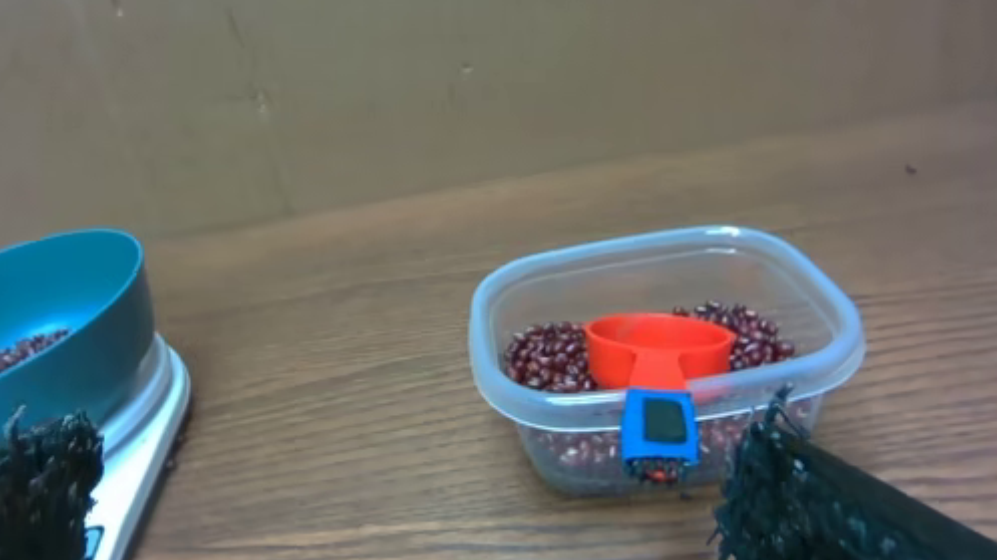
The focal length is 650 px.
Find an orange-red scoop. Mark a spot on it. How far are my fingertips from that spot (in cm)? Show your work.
Where the fingertips would meet: at (418, 453), depth ≈ 9.5 cm
Orange-red scoop: at (636, 364), depth ≈ 25.7 cm
Forward = object depth − fingertip depth = 25.7 − 9.5 = 16.2 cm
Right of the fingertips ≈ 8.6 cm
Down from the fingertips ≈ 2.4 cm
Total distance = √(forward² + right² + down²) = √(16.2² + 8.6² + 2.4²) = 18.5 cm
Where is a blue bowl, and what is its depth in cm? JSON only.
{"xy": [61, 280], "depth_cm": 43.3}
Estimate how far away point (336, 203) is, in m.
0.645
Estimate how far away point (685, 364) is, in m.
0.269
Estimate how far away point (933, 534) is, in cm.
6.4
